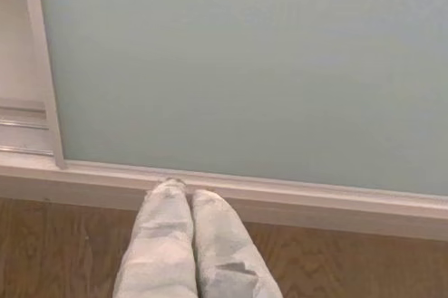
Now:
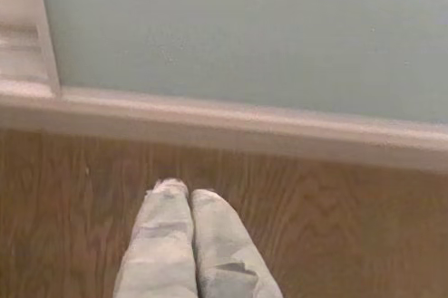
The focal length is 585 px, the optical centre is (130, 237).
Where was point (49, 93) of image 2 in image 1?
[54, 167]
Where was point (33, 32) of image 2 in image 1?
[41, 112]
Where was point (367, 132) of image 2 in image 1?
[342, 200]
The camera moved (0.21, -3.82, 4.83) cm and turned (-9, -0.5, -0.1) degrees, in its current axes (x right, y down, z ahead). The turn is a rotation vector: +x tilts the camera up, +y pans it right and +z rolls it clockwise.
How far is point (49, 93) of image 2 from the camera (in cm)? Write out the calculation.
Match in image 1: (54, 167)
Lens distortion: small
With the camera's turn undone = (54, 167) rotated by (9, 0.5, 0.1) degrees = (57, 71)
Parallax in y = 71 − 93 = -22 px
Pixels from centre = 71 − 237 = -166 px
Depth = (focal length × move down − pixels from centre × move ahead) / parallax = (585 × (-3.82) − (-166) × 4.83) / (-22) = (-2234.7 − (-801.78)) / (-22) = -1432.92 / (-22) = 65.1 cm
